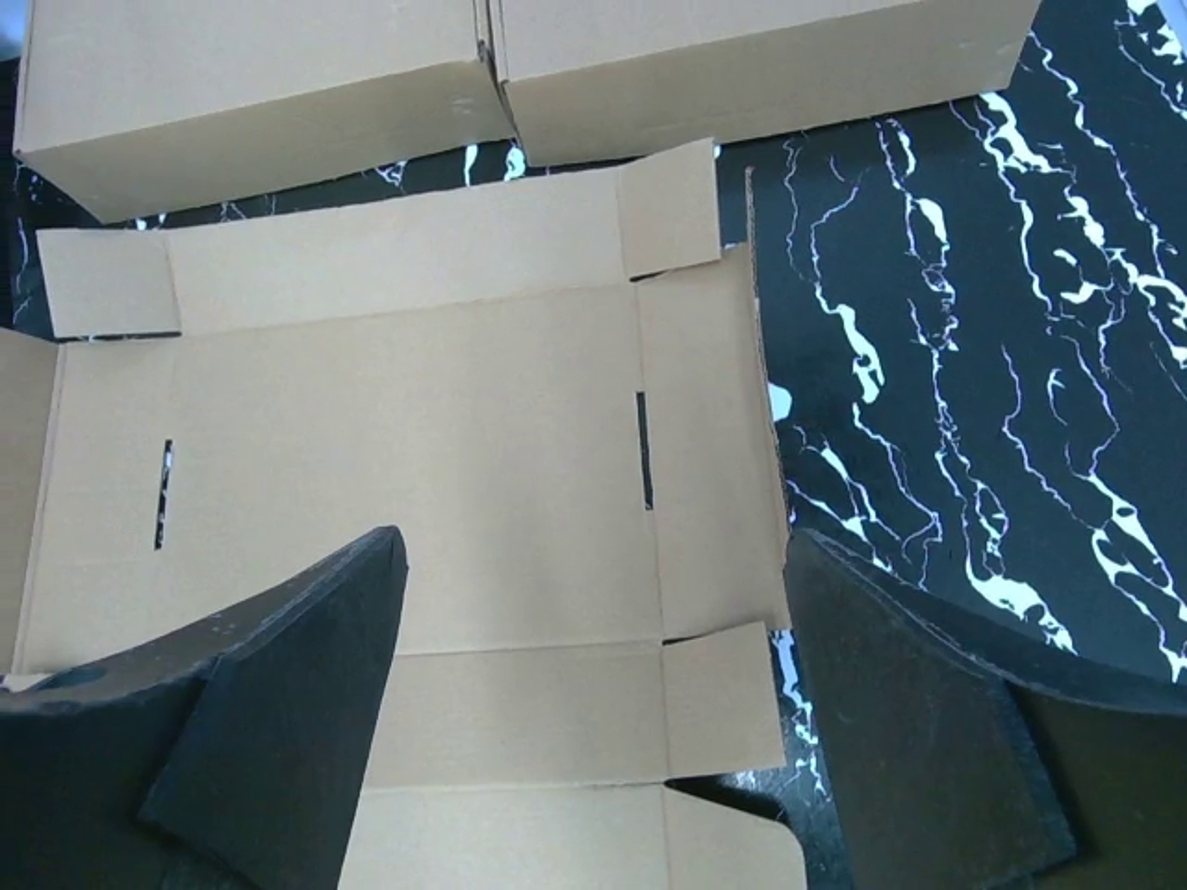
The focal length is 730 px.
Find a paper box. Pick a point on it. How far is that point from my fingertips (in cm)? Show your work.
Where the fingertips would meet: at (592, 547), depth: about 14.9 cm
Paper box: at (612, 78), depth: about 35.2 cm
Forward = object depth - fingertip depth = 35.2 - 14.9 = 20.3 cm
Right of the fingertips: about 0.8 cm
Down from the fingertips: about -20.2 cm
Distance = sqrt(forward^2 + right^2 + down^2) = sqrt(20.3^2 + 0.8^2 + (-20.2)^2) = 28.6 cm
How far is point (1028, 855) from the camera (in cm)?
6.8
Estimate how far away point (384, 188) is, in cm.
41.6
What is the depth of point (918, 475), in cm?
33.4
